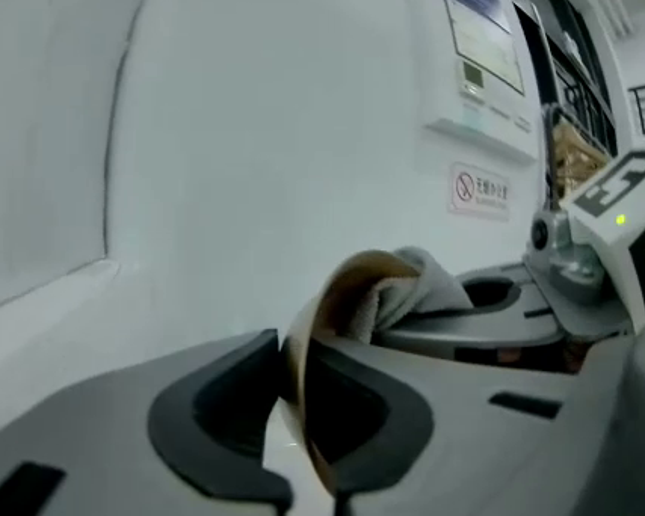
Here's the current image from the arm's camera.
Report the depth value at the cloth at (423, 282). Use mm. 117 millimetres
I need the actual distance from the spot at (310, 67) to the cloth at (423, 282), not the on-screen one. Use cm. 41.6 centimetres
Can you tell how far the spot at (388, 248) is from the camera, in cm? 45.2 centimetres
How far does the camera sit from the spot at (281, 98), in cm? 32.4 centimetres
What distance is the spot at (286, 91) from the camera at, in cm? 32.3 centimetres
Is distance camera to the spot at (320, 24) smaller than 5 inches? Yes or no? No
